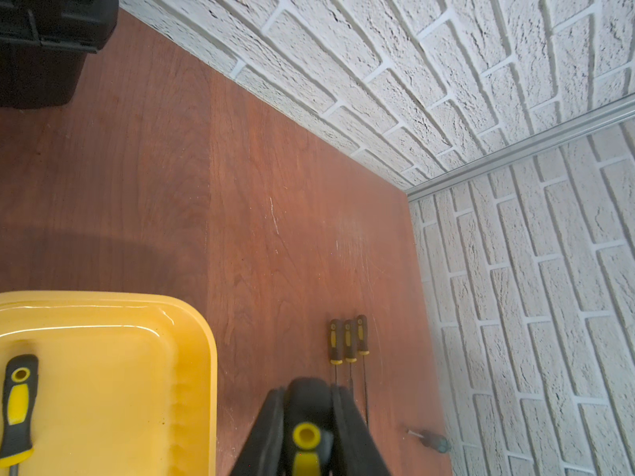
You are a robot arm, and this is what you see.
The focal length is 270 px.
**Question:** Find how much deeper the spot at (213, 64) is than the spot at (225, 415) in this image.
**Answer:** Approximately 128 millimeters

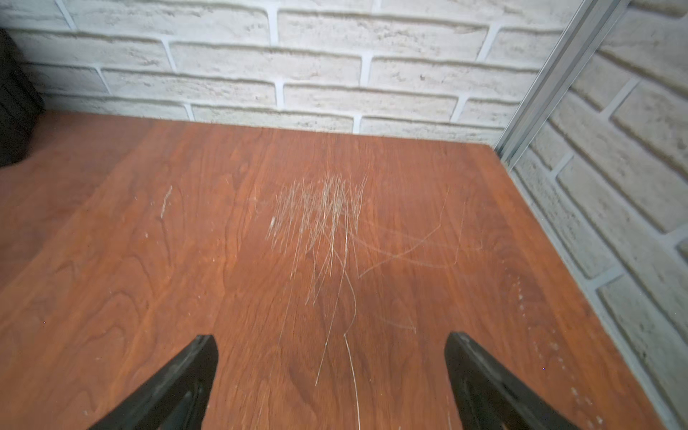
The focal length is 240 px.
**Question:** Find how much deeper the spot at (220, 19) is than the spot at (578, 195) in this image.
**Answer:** Approximately 48 millimeters

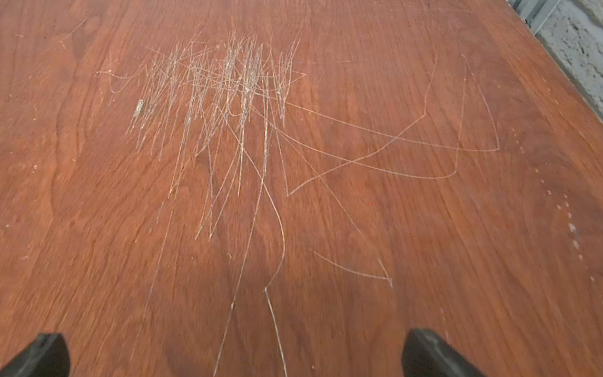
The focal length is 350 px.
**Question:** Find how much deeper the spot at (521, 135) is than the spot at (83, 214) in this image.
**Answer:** Approximately 107 millimeters

